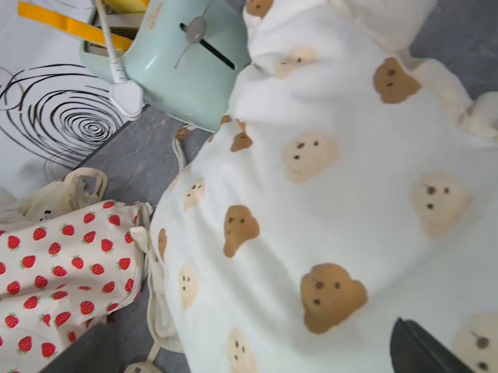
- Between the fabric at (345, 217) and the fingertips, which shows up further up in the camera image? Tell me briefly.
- In the camera image, the fabric at (345, 217) appears further up.
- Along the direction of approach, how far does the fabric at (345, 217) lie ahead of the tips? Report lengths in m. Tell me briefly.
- Around 0.086 meters forward.
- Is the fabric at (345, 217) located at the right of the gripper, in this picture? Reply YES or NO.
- YES
